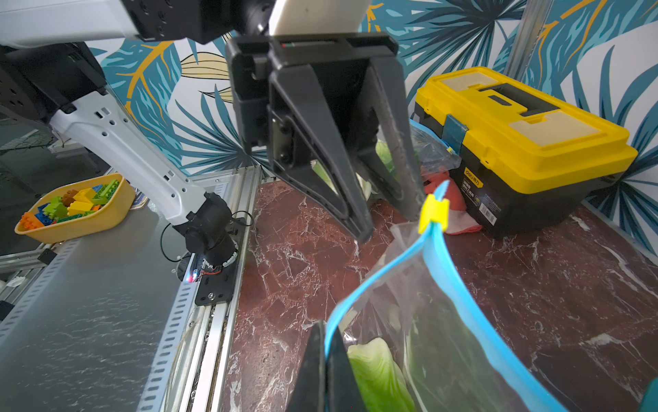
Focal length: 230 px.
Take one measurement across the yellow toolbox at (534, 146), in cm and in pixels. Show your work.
True size ≈ 31.7 cm
Opposite edges: (492, 70), (570, 212)
Size in pixels = √((570 − 492)² + (212 − 70)²) = 162 px
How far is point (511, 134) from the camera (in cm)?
36.7
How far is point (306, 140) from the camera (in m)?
0.116
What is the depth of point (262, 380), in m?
0.350
